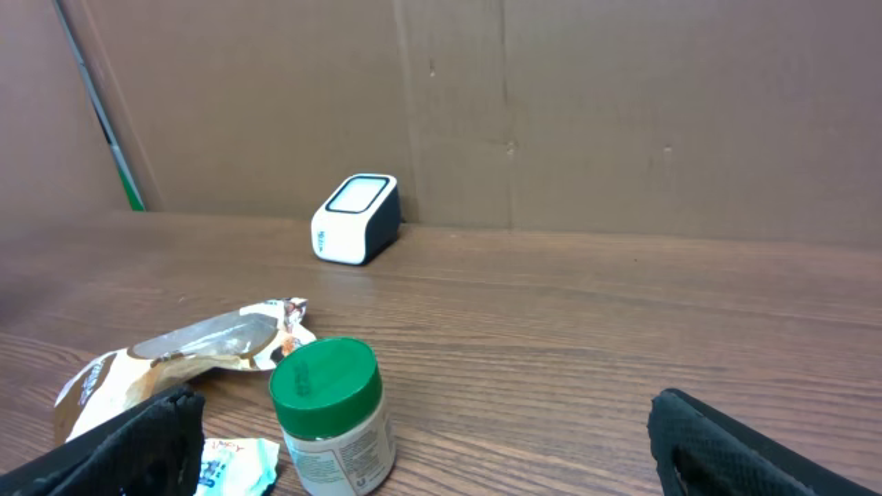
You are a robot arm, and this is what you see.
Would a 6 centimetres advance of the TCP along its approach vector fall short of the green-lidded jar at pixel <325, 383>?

Yes.

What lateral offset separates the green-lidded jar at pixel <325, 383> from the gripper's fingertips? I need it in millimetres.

Left 66 millimetres.

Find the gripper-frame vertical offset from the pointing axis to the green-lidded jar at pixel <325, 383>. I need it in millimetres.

Down 112 millimetres.

